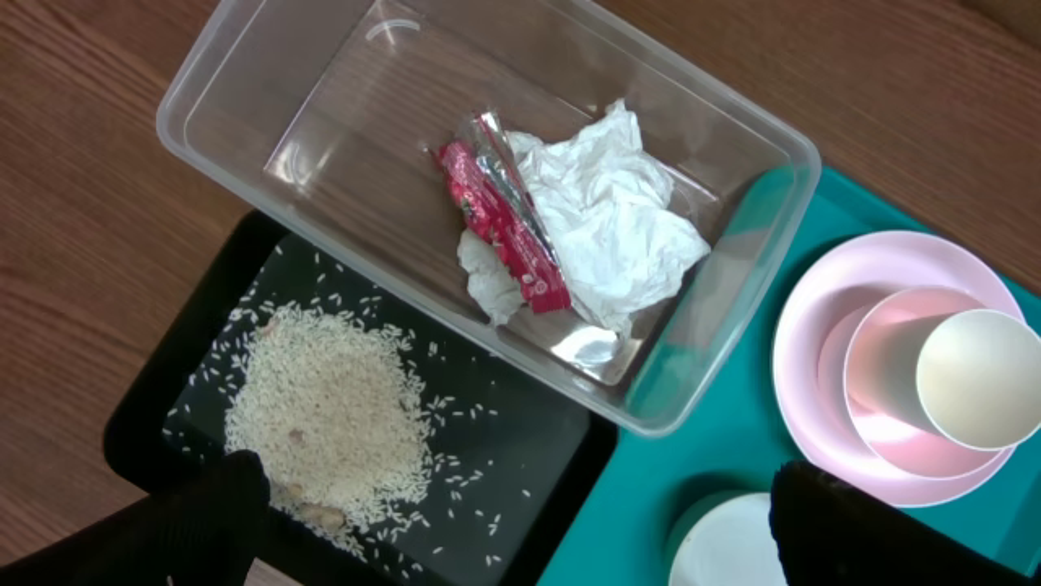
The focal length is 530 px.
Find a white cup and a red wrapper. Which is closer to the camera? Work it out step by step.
White cup: pixel (945, 371), depth ≈ 28.5 cm
Red wrapper: pixel (475, 157), depth ≈ 32.3 cm
Comparison: 28.5 < 32.3
Answer: white cup
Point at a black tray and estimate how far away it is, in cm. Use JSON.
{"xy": [547, 441], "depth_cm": 36.4}
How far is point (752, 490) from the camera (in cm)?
36.9
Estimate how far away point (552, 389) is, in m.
0.366
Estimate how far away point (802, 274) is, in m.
0.383
